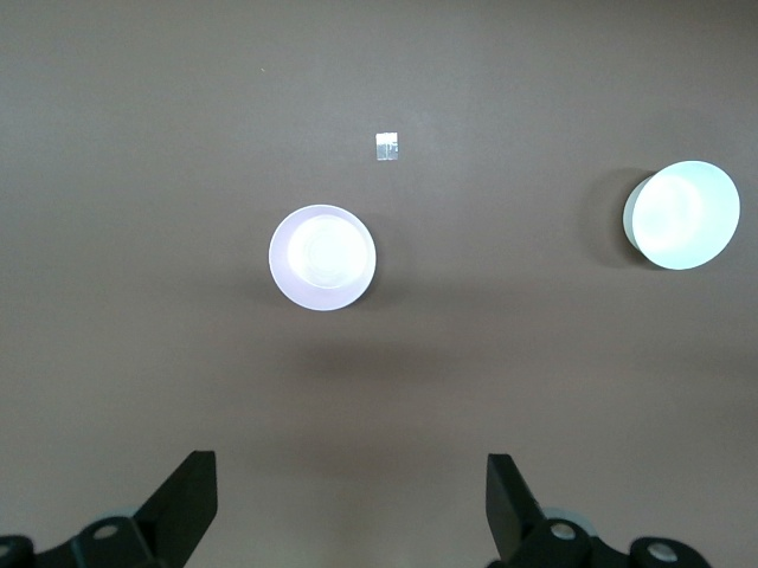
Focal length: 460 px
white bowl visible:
yes
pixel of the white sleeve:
not in this picture
